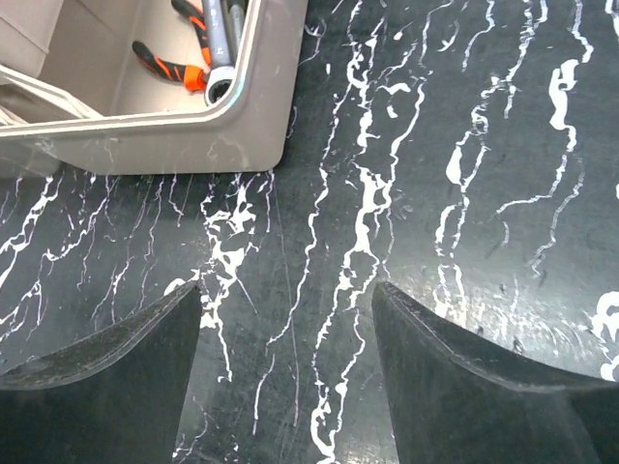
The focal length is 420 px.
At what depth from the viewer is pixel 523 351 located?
24.8cm

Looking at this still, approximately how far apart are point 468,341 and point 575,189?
224 mm

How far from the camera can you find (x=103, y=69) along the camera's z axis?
1.252ft

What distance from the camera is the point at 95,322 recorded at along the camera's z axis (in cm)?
33.9

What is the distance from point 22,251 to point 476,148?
406 millimetres

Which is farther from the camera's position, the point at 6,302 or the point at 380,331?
the point at 6,302

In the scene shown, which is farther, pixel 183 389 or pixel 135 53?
pixel 135 53

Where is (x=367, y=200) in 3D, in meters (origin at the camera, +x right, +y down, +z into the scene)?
(0.041, -0.022, 0.303)

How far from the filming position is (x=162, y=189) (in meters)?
0.358

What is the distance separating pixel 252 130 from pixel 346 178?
0.082 metres

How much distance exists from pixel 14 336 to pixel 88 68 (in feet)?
0.820

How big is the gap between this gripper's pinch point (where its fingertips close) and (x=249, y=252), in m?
0.173

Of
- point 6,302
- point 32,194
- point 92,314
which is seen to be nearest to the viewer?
point 92,314

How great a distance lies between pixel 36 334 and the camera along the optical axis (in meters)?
0.353

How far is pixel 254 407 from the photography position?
283mm

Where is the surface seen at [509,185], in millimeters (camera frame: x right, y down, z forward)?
(130, -30, 278)

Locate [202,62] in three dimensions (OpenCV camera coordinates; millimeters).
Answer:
(-97, -154, 378)

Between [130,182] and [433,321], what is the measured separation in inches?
13.20

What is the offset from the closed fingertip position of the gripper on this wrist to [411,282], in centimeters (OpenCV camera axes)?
(7.5, 1.3, 12.9)

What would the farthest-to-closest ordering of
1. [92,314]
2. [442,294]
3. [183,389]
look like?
[92,314] > [442,294] > [183,389]

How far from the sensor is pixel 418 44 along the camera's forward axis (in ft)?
1.074

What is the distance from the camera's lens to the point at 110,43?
387mm

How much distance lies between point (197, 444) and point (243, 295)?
10.8cm

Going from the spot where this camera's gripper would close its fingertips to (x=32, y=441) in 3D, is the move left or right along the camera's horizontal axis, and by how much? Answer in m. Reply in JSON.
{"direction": "left", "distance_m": 0.028}

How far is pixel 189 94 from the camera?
1.227ft

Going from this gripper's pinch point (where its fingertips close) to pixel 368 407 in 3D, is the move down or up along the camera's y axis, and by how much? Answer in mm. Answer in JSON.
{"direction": "down", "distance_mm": 90}

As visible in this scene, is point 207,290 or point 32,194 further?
point 32,194
